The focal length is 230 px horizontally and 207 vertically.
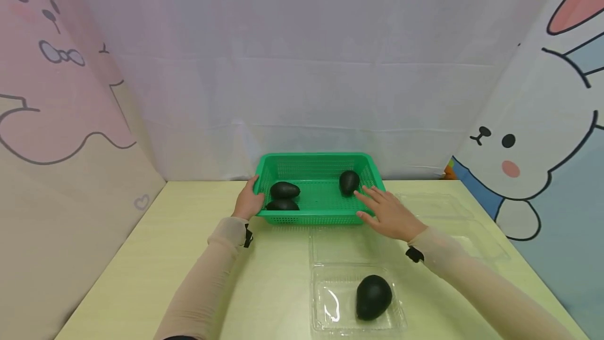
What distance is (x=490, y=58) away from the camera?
0.534 metres

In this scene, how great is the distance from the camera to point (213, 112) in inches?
24.03

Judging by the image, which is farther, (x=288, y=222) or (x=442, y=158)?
(x=442, y=158)

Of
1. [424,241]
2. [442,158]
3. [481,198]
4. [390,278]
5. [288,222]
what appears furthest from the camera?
[442,158]

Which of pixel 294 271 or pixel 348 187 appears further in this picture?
pixel 348 187

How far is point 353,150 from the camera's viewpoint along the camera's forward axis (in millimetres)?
718

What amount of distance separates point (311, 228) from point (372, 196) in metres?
0.198

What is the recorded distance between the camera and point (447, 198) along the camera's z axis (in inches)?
26.80

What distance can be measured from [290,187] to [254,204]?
0.502ft

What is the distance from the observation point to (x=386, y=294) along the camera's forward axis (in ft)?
1.423

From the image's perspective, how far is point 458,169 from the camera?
73.9cm

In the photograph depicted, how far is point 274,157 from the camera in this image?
2.325ft

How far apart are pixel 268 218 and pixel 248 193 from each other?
10.5 cm

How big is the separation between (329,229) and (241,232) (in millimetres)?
251

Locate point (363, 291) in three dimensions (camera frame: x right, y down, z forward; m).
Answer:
(0.118, 0.265, 0.441)

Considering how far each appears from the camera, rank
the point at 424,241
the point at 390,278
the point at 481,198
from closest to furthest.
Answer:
the point at 424,241, the point at 390,278, the point at 481,198

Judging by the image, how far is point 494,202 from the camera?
0.615 metres

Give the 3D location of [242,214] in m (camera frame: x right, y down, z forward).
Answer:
(-0.133, 0.108, 0.491)

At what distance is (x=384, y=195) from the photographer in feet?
1.659

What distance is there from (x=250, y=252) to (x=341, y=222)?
247mm

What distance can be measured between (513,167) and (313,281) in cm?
57.8

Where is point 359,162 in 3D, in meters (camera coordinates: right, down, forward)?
(0.177, -0.025, 0.712)

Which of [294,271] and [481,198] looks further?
[481,198]
